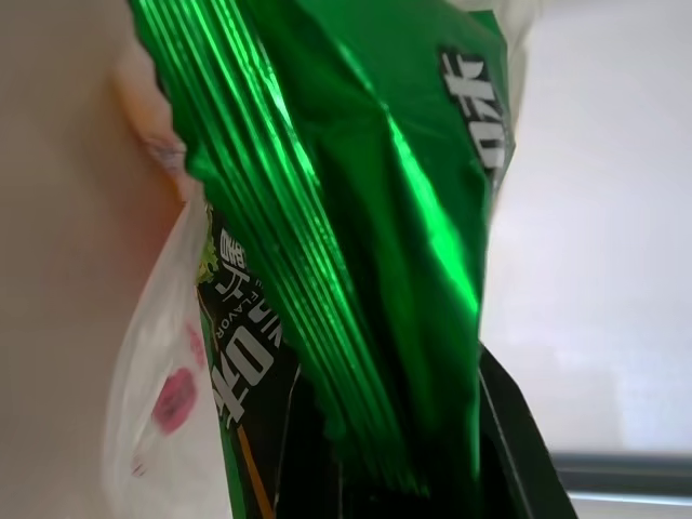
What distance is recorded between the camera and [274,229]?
62 mm

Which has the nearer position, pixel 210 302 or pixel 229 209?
pixel 229 209

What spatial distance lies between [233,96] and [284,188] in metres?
0.015

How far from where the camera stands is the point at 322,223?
60 millimetres

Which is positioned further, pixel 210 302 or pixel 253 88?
pixel 210 302

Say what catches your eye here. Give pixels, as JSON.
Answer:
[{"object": "green foil", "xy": [358, 216]}]

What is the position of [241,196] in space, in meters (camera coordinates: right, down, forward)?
(-0.014, -0.009, 0.063)

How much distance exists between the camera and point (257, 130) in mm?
60

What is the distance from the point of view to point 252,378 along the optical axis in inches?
3.59

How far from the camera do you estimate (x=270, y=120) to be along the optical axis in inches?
2.37

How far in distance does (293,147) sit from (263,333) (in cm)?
4.7

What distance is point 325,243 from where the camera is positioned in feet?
0.199

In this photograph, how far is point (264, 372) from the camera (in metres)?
0.090

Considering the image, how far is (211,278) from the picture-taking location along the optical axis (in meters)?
0.114

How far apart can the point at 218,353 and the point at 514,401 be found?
0.067 metres

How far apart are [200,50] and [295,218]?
1.07 inches

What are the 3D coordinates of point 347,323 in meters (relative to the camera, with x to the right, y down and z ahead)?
(0.001, 0.009, 0.062)
